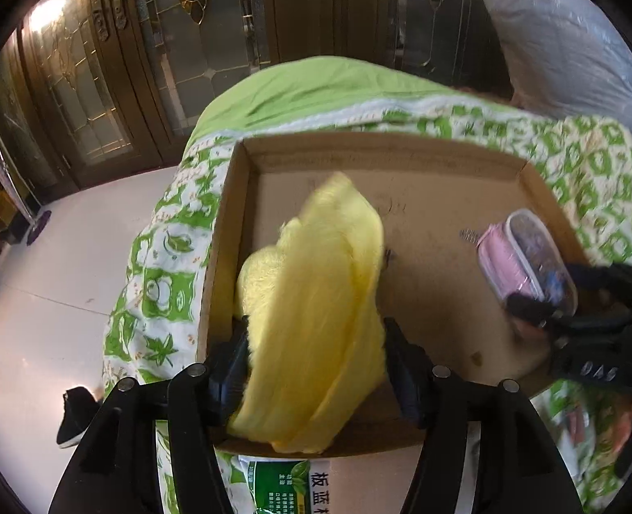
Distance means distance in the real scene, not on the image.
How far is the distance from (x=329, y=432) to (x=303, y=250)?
0.073 metres

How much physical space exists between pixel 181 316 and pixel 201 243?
5.6 cm

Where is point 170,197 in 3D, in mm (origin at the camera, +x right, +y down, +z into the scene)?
(-133, -54, 198)

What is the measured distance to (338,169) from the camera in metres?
0.197

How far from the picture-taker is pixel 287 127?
0.251 metres

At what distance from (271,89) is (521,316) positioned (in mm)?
332

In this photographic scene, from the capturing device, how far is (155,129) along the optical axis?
870 millimetres

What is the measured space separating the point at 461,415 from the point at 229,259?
0.427ft

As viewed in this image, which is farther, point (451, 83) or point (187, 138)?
point (187, 138)

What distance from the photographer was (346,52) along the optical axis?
665mm

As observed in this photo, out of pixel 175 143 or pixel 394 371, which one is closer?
pixel 394 371

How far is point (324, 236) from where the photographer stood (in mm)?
92

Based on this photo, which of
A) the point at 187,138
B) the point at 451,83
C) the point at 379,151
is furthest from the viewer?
the point at 187,138

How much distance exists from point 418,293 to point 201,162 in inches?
9.31

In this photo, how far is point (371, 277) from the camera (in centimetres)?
9.1

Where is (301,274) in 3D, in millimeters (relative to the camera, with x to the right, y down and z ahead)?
(-5, 6, 83)

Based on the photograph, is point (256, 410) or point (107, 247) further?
point (107, 247)

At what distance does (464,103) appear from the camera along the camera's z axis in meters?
0.222

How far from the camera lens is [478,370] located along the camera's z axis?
12.7 cm

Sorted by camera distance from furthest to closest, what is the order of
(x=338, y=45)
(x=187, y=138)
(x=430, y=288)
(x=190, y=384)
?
1. (x=187, y=138)
2. (x=338, y=45)
3. (x=430, y=288)
4. (x=190, y=384)

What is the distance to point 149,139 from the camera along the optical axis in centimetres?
90.4

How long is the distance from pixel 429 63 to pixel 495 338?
994 mm

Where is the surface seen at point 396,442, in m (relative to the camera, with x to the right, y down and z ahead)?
(0.039, 0.089, 0.093)
